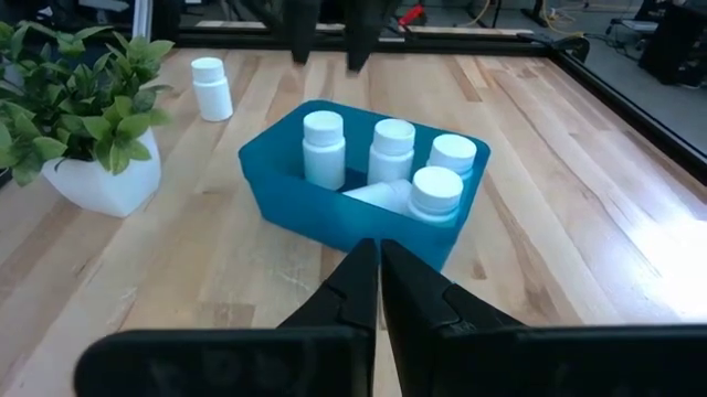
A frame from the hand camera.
Q1. If only the right half of the picture were blacked out, would the plant be mostly blacked out too?
1: no
2: yes
A1. 1

Q2. If the camera were pointing due north, would the bottle at (323, 142) be west or east of the plant?
1: east
2: west
A2. 1

